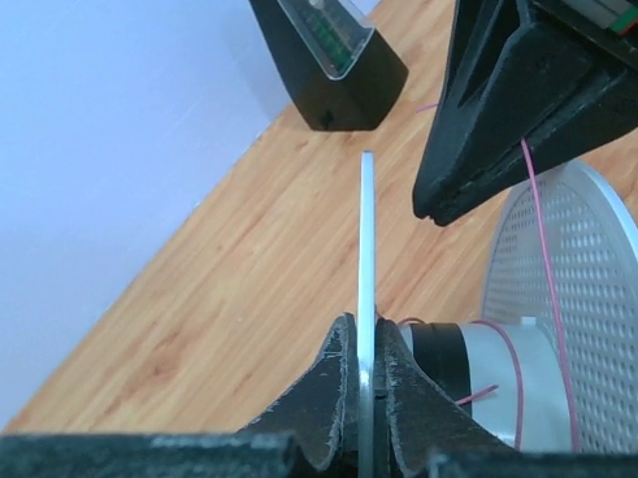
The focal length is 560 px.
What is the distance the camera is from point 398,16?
2.339 feet

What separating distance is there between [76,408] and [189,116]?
1.109 feet

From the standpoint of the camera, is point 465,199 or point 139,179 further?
point 139,179

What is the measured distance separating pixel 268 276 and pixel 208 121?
9.11 inches

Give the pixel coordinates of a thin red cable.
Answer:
(547, 273)

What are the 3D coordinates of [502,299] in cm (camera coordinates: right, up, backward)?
(7.4, -2.4, -22.1)

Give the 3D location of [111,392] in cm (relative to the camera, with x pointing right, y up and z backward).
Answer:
(-20.6, -15.4, -57.5)

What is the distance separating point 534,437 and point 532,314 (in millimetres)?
47

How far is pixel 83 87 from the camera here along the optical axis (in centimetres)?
59.6

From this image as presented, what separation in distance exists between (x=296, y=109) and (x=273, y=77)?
1.92 inches

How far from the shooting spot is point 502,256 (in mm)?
224

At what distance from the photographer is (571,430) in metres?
0.16

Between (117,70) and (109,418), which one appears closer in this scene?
(109,418)

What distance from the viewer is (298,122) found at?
2.267ft

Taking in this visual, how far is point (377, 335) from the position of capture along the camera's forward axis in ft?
0.41

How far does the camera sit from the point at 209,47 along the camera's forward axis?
65.7 centimetres

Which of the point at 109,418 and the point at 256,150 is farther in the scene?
the point at 256,150

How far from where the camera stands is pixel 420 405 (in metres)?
0.09
